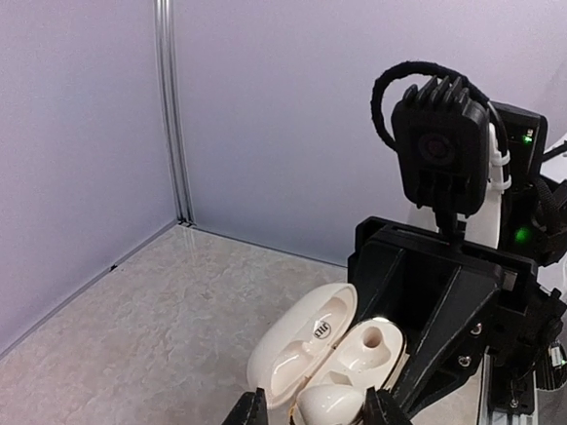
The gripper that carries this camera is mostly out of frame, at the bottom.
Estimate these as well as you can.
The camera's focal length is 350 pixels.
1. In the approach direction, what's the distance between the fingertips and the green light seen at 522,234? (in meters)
0.137m ahead.
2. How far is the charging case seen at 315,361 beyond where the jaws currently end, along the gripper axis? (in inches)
About 0.7in.
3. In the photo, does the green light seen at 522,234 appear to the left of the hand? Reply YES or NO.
NO
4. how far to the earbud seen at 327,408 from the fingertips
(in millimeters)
I'd put it at 8mm.
